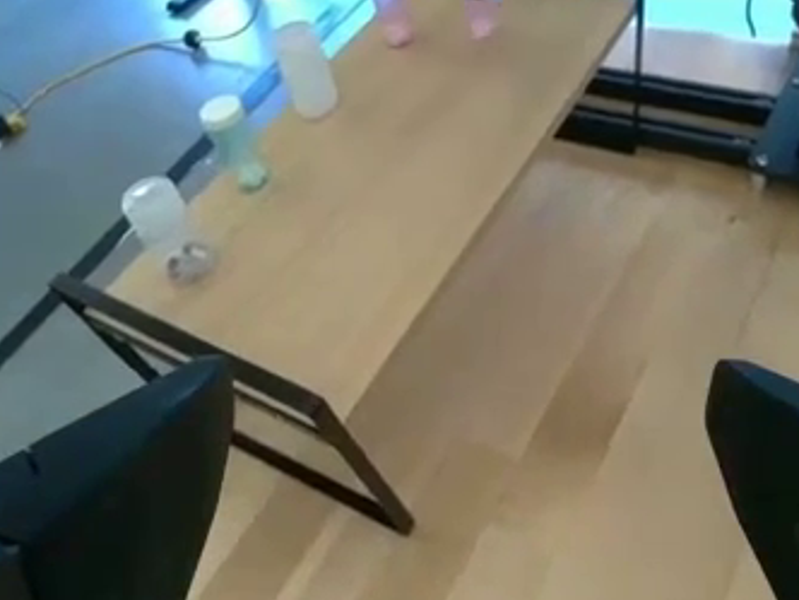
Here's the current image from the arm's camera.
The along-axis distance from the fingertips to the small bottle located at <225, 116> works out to 38 cm.
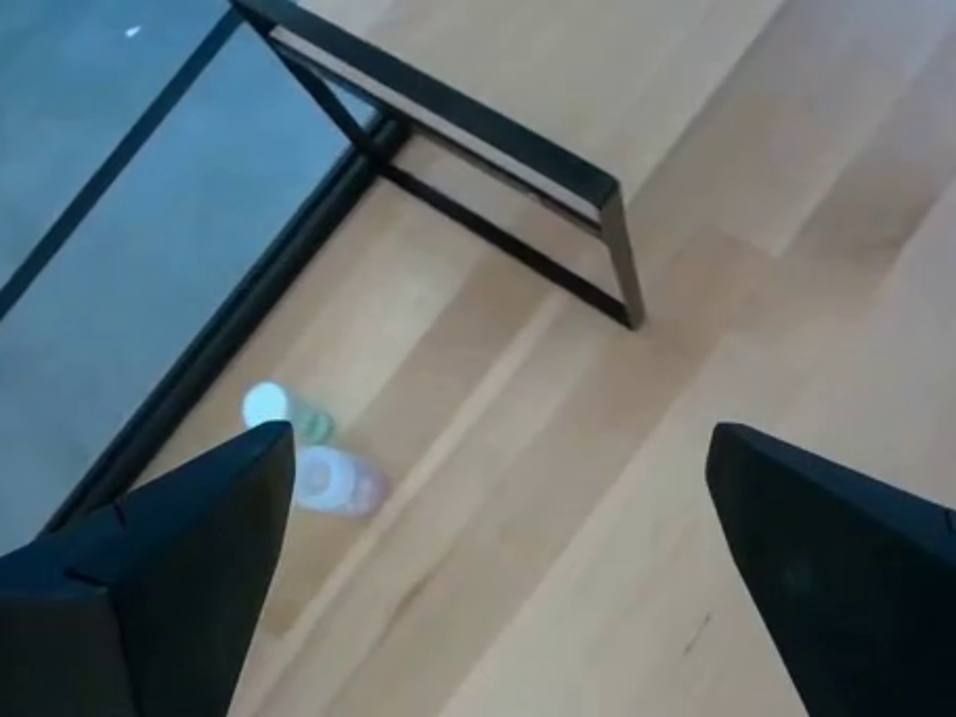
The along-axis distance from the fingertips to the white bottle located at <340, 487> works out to 21 cm.
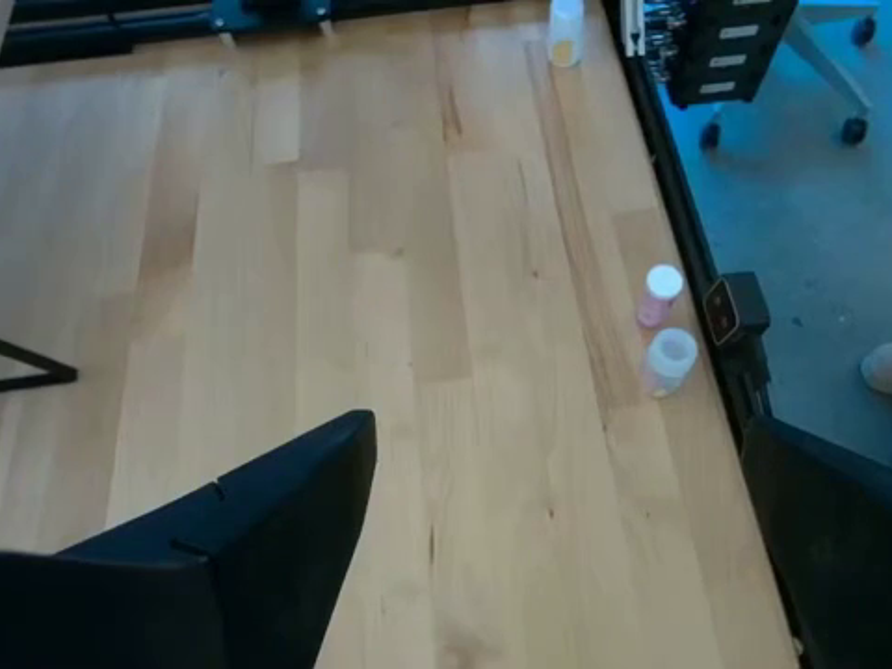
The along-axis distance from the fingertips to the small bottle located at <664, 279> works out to 34 cm.
